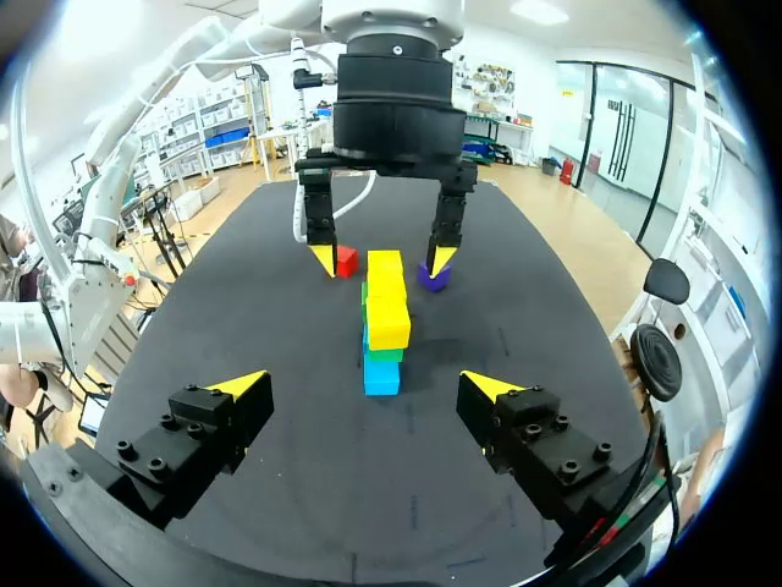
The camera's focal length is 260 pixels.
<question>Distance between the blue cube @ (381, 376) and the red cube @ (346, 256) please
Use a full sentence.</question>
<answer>The actual distance between the blue cube @ (381, 376) and the red cube @ (346, 256) is close to 18.0 cm.</answer>
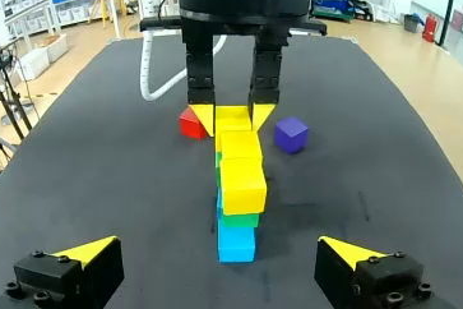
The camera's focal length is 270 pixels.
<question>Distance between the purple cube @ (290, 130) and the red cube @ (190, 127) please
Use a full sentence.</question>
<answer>The actual distance between the purple cube @ (290, 130) and the red cube @ (190, 127) is close to 12.6 cm.</answer>
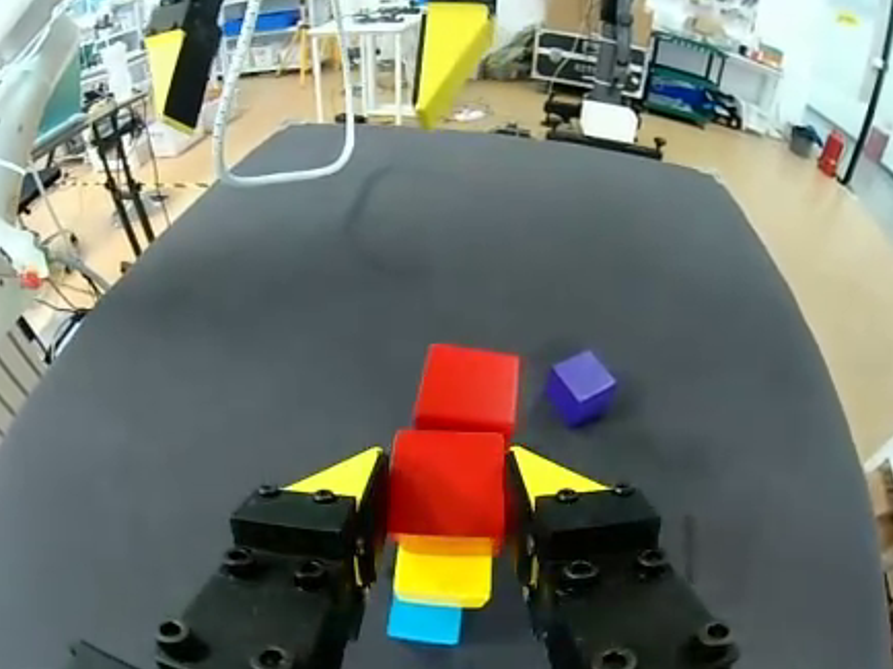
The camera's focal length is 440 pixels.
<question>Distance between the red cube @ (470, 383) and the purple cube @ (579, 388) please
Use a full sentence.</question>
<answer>The actual distance between the red cube @ (470, 383) and the purple cube @ (579, 388) is close to 13.0 cm.</answer>
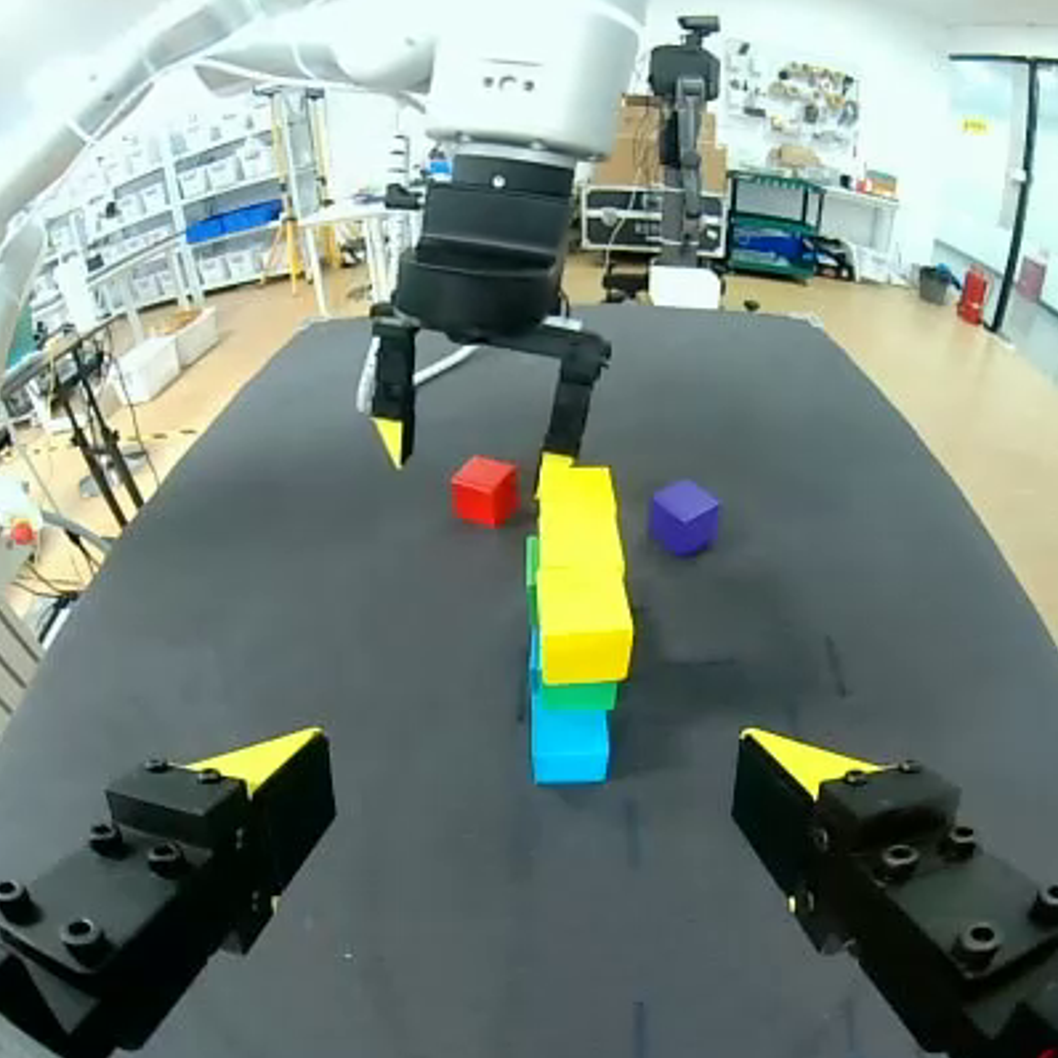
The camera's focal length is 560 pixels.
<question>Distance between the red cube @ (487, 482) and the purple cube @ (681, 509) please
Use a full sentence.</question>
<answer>The actual distance between the red cube @ (487, 482) and the purple cube @ (681, 509) is close to 11.7 cm.</answer>
